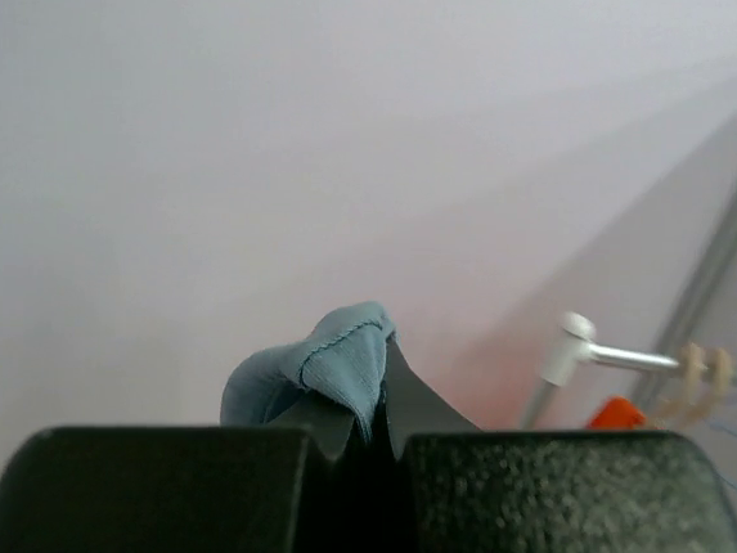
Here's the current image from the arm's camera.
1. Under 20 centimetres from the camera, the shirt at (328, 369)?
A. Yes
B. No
A. Yes
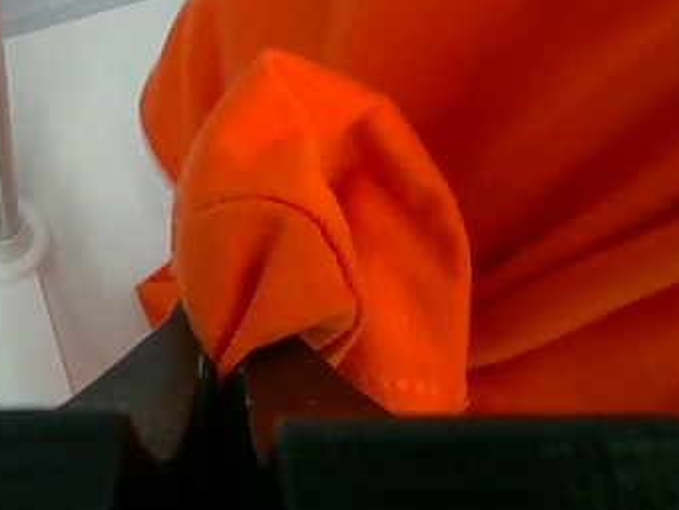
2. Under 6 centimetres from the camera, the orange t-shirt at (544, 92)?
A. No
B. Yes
A. No
